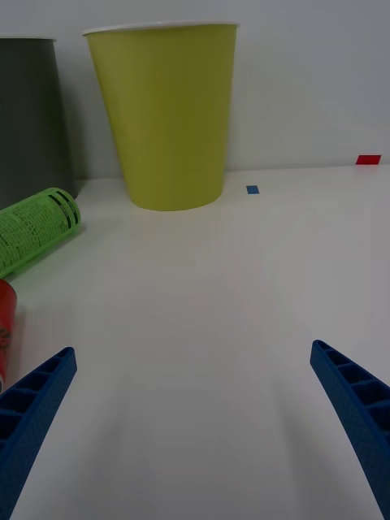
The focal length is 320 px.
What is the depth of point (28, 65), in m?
0.399
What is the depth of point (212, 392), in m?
0.226
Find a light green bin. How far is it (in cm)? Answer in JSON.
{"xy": [166, 114], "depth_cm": 40.1}
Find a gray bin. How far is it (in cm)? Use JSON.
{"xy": [28, 114], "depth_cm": 42.2}
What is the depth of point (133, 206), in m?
0.504
